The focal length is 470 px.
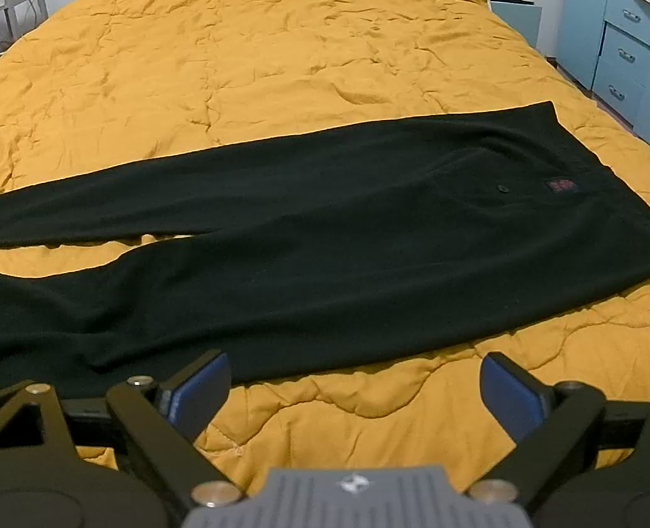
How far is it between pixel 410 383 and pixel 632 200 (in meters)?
0.34

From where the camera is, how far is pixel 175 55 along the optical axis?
0.95m

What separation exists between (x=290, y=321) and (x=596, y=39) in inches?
82.54

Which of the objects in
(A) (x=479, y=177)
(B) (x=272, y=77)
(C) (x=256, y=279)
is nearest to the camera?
(C) (x=256, y=279)

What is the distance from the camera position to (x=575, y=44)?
187.6cm

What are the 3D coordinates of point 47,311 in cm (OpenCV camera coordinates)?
(-24.6, 4.3, 36.9)

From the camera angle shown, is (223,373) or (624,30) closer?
(223,373)

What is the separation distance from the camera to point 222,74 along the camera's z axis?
2.650 ft

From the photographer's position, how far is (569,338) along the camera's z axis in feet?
1.02

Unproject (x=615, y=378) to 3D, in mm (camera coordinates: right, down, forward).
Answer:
(198, 80, 276)

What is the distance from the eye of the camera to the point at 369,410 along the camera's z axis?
11.60 inches

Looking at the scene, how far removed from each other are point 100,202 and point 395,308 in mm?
386

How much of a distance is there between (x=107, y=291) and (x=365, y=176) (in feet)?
0.95

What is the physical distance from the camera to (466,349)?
0.32m

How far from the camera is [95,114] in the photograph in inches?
28.74

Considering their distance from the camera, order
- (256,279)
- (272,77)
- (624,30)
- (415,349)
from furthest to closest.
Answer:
1. (624,30)
2. (272,77)
3. (256,279)
4. (415,349)

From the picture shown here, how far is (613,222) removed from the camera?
1.322ft

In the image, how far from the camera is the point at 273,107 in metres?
0.67

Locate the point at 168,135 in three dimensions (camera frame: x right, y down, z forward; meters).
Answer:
(-0.226, -0.181, 0.639)

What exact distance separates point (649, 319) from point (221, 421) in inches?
12.95

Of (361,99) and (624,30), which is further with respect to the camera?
(624,30)

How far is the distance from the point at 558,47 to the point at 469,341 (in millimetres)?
2323

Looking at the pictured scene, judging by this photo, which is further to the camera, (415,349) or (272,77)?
(272,77)
